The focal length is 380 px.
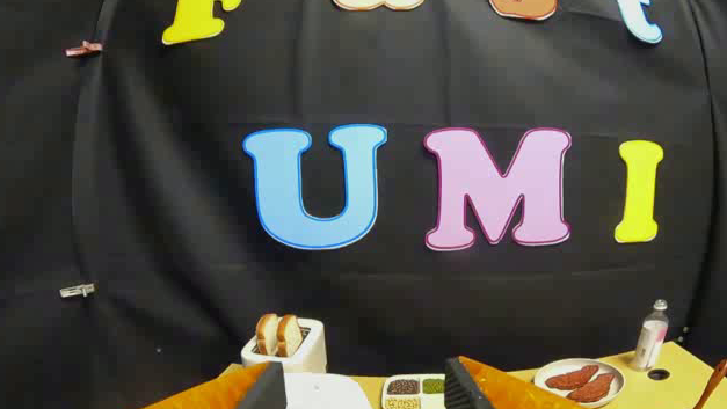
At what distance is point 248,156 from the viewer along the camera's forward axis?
80.7 centimetres

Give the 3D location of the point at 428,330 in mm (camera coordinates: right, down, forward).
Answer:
(152, 336, 812)

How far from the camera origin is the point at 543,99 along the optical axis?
753 mm

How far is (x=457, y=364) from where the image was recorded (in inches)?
5.06

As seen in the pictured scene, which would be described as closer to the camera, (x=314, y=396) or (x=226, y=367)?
(x=314, y=396)

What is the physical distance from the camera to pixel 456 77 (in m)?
0.79

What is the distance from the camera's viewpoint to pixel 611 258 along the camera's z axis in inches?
29.37

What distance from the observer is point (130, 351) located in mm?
786

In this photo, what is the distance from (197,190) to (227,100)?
0.25 metres

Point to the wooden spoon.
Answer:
[720,372]

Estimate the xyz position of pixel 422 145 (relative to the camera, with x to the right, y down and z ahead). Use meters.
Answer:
(0.131, -0.148, 0.800)

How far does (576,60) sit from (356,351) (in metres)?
0.95

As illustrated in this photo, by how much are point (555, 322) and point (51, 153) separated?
1.34 m

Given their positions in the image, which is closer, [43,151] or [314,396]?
[314,396]

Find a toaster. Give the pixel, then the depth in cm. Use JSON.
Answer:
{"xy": [306, 353], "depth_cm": 64.3}

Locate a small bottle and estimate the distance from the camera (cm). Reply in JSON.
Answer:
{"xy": [649, 335], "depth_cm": 58.1}

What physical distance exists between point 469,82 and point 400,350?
0.73 metres

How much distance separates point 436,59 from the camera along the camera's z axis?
2.593 feet

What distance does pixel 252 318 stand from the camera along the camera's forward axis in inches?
32.28

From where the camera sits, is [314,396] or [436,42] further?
[436,42]
